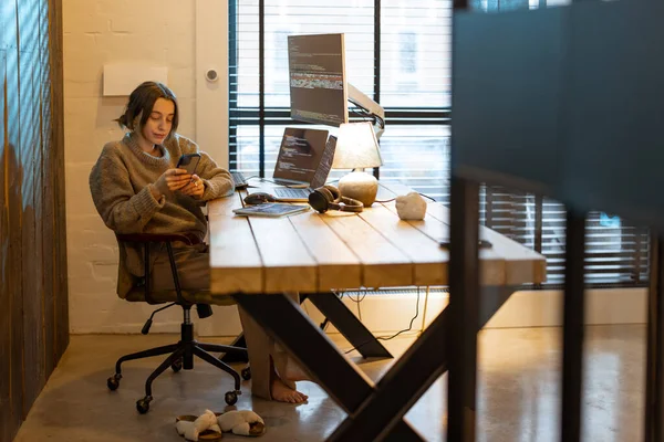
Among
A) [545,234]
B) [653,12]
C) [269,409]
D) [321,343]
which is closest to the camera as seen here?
[653,12]

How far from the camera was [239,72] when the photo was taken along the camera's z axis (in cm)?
468

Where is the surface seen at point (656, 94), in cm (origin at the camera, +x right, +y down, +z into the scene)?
(22, -9, 64)

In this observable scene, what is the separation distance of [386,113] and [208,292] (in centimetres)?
165

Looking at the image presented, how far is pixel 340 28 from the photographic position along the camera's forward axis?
15.6 ft

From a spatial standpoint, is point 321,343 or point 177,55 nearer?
point 321,343

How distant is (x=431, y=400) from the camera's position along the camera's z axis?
11.9 feet

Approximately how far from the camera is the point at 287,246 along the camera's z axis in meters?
2.54

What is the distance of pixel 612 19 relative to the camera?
68cm

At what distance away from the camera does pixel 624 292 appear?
75 cm

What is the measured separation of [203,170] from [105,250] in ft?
3.15

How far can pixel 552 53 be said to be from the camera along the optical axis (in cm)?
74

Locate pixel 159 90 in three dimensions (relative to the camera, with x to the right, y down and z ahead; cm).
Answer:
(-69, -53, 377)

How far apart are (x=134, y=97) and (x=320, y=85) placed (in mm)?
771

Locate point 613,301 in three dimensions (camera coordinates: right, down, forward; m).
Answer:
(0.21, 0.06, 0.71)

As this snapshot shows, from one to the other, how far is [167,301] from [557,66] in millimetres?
3053

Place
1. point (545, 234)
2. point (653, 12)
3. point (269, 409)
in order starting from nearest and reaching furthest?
point (653, 12) → point (545, 234) → point (269, 409)

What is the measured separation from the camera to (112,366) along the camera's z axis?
413cm

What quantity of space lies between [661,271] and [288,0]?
4.19 m

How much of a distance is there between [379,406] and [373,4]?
278cm

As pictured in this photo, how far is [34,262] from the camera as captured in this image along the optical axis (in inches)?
143

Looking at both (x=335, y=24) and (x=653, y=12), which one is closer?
(x=653, y=12)
